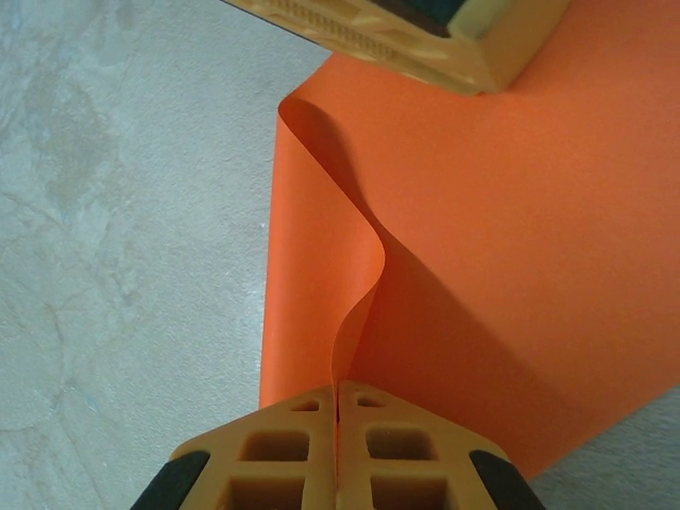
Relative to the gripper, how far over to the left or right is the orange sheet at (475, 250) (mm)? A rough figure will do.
26 millimeters right
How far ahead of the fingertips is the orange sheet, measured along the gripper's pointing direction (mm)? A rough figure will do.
5 millimeters
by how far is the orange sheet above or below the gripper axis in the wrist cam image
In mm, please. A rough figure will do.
36 millimeters up
